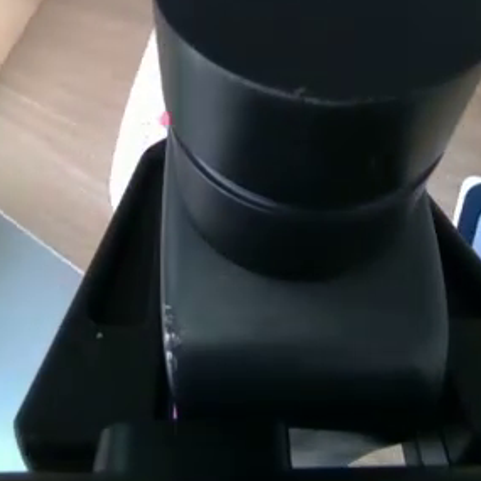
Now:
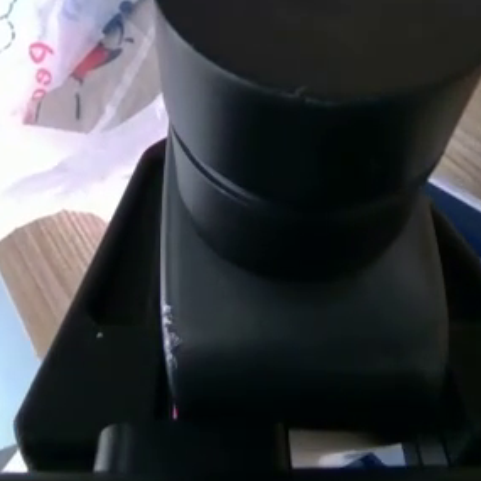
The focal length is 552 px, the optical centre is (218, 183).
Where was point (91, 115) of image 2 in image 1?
hidden
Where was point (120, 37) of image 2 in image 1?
hidden
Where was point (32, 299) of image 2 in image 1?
hidden
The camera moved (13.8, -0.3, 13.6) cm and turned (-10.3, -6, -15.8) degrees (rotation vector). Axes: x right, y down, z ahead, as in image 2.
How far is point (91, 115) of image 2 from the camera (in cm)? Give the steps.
In image 1: hidden, so can't triangulate
Depth by eye ≈ 35.3 cm
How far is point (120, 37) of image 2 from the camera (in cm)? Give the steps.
In image 1: hidden, so can't triangulate
Depth by eye ≈ 36.3 cm
